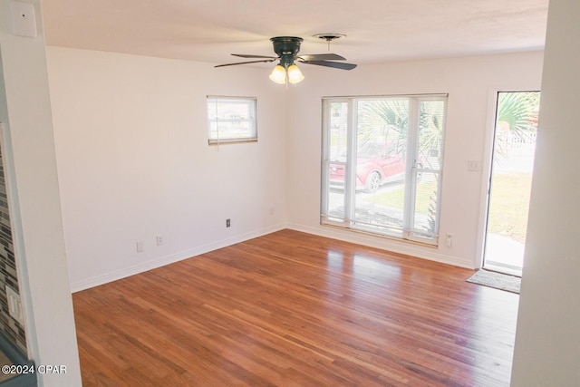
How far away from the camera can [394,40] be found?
144 inches

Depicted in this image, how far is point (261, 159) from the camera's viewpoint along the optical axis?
629 cm

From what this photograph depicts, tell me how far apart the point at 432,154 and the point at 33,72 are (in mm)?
4666

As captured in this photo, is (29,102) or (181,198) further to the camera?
(181,198)

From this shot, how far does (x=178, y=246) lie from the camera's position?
17.6 ft

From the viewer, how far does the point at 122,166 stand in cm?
464

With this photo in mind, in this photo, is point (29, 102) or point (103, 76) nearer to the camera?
point (29, 102)

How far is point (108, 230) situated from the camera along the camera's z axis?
4.61m

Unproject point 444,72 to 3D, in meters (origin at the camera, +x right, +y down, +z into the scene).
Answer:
(1.82, -1.43, 5.00)

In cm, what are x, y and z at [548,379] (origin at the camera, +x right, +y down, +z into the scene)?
(69, 50, 113)

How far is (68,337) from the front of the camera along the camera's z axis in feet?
5.45

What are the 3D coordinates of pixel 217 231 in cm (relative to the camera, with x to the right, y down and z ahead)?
(-99, 52, 583)

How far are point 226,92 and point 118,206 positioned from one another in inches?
80.2

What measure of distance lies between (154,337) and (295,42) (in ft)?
8.87

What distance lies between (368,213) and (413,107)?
160cm

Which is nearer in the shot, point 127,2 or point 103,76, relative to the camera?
point 127,2

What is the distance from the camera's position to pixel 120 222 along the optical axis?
4715 millimetres

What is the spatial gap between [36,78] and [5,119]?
17 centimetres

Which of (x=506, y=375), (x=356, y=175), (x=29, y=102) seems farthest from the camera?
(x=356, y=175)

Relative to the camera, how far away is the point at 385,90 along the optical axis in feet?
18.0

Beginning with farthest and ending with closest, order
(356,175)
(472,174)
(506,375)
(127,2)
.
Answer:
(356,175) > (472,174) > (506,375) > (127,2)

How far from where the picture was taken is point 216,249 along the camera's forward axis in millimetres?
5789

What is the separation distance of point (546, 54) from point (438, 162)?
4.36m
